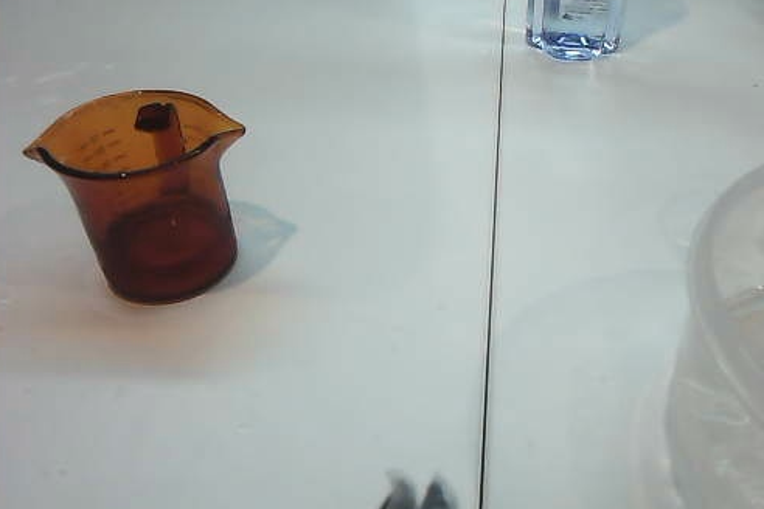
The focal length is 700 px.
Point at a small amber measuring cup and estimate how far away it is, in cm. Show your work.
Location: (134, 154)
Endpoints: (105, 96), (221, 275)
Apparent size = sqrt((221 - 105)**2 + (275 - 96)**2) = 213 px
Actual size ~ 7.8 cm
Depth = focal length * actual size / apparent size = 700 * 7.8 / 213 = 25.6 cm
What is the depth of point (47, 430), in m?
0.226
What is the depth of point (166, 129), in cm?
27.2
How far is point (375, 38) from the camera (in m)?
0.452
